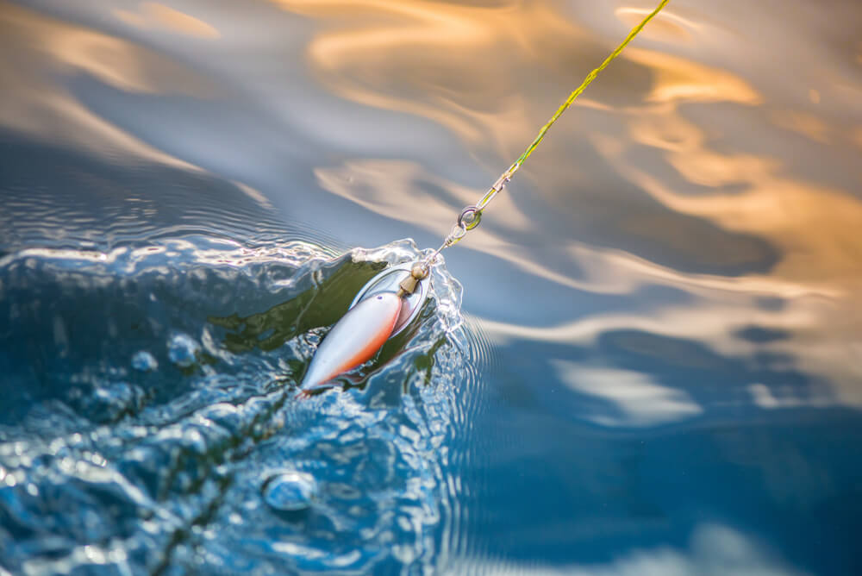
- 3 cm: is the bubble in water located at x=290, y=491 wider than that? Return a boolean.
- false
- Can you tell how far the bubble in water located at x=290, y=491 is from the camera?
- Roughly 26.3 cm.
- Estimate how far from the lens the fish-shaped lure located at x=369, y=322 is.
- 29.1 cm from the camera.
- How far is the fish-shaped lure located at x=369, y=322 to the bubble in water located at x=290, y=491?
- They're about 6.1 cm apart.
